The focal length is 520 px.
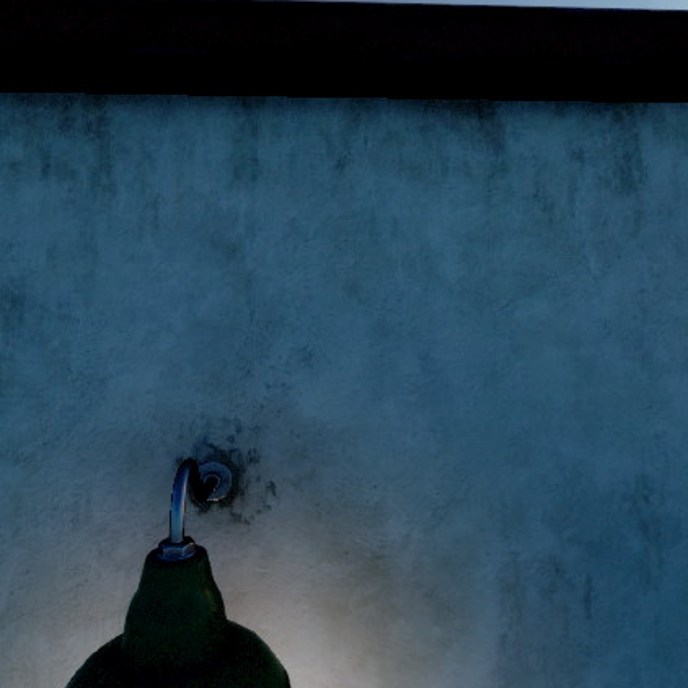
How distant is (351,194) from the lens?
1.63 meters

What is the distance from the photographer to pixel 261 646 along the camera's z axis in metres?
1.12

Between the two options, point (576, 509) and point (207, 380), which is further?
point (576, 509)

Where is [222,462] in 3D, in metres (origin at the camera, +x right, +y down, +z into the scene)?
(-0.37, 0.35, 1.58)

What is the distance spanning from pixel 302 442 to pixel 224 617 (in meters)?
0.60

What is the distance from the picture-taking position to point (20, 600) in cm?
151

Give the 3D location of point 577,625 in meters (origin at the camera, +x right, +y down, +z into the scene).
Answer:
(0.71, 0.85, 1.69)

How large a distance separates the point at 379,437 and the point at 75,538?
0.95 m

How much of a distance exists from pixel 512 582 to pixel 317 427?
76cm

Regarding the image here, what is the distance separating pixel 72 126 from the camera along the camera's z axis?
154 centimetres

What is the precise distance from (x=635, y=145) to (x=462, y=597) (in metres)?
1.54

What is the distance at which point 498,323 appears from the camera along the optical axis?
168cm

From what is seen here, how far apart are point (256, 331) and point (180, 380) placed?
28cm

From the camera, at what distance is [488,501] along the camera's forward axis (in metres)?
1.67

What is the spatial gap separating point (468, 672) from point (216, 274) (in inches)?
56.1

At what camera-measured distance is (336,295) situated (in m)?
1.62

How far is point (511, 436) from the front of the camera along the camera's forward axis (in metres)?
1.68

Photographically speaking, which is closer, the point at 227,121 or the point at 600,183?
the point at 227,121

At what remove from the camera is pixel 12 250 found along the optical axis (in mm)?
1518

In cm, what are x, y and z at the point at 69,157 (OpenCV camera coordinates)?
(-85, -58, 154)
